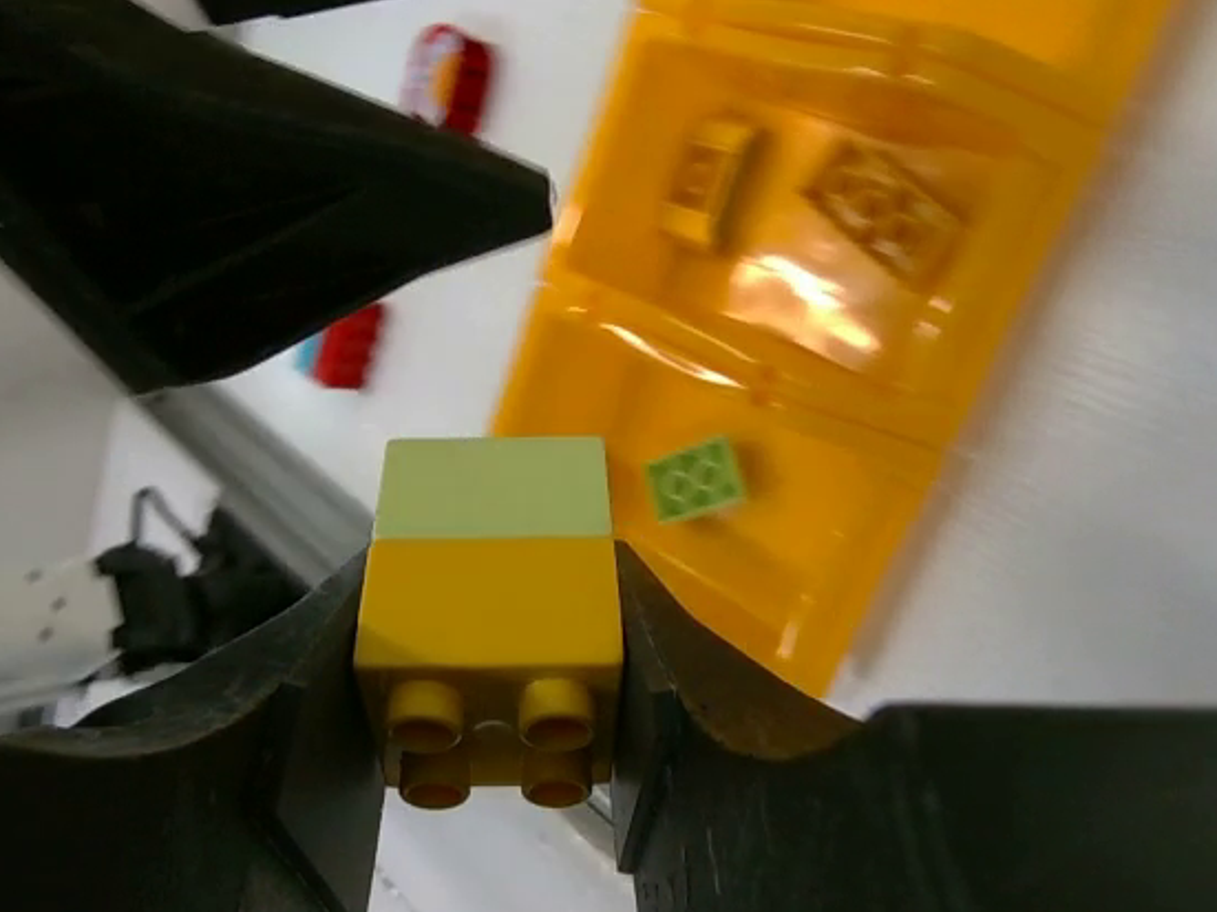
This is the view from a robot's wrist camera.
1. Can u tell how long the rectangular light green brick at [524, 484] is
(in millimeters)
33 mm
